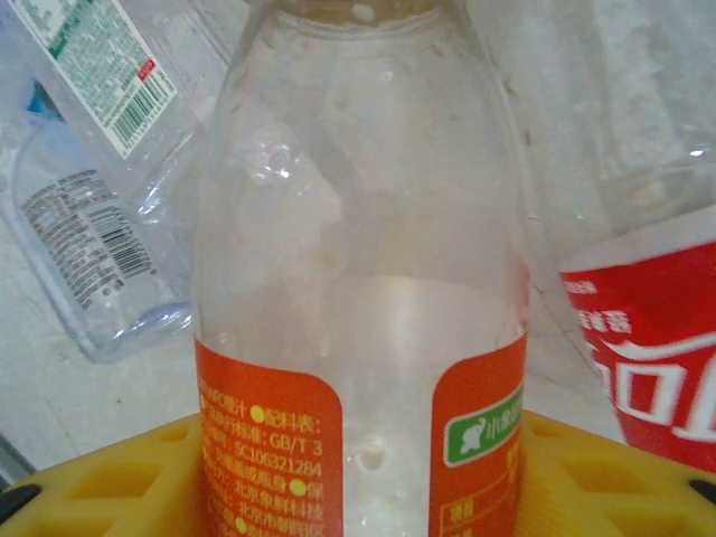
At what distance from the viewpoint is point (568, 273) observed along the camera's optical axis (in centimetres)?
10.1

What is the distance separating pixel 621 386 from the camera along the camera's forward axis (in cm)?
9.8

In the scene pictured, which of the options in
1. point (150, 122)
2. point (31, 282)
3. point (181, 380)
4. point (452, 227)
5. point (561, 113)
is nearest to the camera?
point (452, 227)

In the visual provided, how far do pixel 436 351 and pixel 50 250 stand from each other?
0.141 m

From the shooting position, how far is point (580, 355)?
0.142 metres

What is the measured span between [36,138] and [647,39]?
200 mm

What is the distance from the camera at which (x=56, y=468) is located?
68 mm

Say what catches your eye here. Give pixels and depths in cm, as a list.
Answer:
- orange label (275, 439): 5.5 cm
- red-label cola bottle (656, 347): 8.7 cm

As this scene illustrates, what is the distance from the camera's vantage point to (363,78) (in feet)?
0.211

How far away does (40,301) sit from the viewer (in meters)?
0.226

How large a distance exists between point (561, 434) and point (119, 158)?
0.127 meters

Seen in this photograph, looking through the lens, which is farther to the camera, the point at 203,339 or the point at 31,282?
the point at 31,282

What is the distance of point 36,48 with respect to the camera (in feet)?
0.429

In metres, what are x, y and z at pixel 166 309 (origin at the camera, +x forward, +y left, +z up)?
(0.156, 0.066, -0.014)

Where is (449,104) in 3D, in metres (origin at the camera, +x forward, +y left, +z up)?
(0.068, -0.015, 0.026)

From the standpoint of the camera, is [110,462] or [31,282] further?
[31,282]

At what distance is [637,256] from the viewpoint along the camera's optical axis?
8.6cm

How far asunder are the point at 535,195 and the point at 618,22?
55 millimetres
